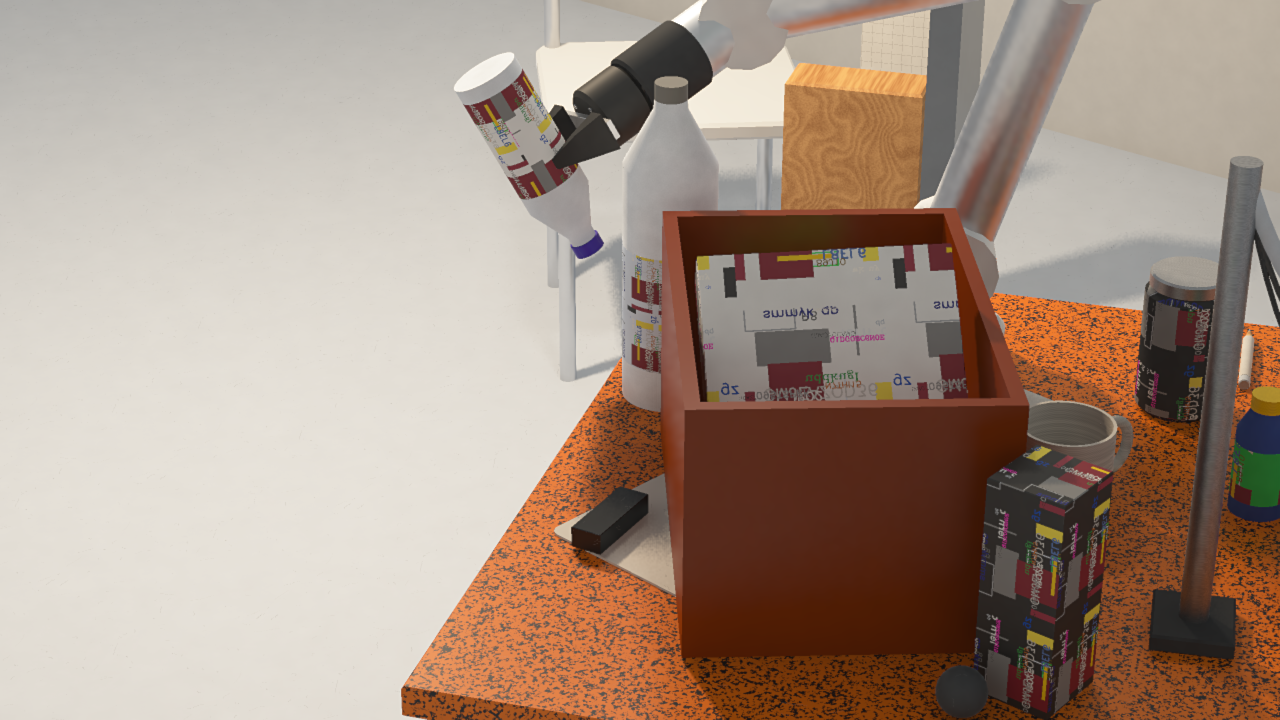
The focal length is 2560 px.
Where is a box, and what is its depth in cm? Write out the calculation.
Pixel: (830, 325)
Edges: (699, 334), (959, 320)
Span in the image = √((959 - 699)² + (334 - 320)²) = 260 px
Physical span ≈ 20.8 cm
Distance = focal length × physical span / span in the image = 2560 × 20.8 / 260 = 204.8 cm
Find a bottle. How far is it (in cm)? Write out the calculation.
Pixel: (1257, 460)
Edges: (1253, 390), (1253, 520)
Span in the image = 520 - 390 = 130 px
Physical span ≈ 11.6 cm
Distance = focal length × physical span / span in the image = 2560 × 11.6 / 130 = 228.4 cm
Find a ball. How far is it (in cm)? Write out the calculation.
Pixel: (961, 691)
Edges: (943, 673), (980, 710)
Span in the image = √((980 - 943)² + (710 - 673)²) = 52 px
Physical span ≈ 3.9 cm
Distance = focal length × physical span / span in the image = 2560 × 3.9 / 52 = 192.0 cm
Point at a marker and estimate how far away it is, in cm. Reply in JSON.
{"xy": [1246, 361], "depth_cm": 247.2}
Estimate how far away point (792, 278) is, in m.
2.06
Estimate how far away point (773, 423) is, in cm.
192.8
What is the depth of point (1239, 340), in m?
1.93
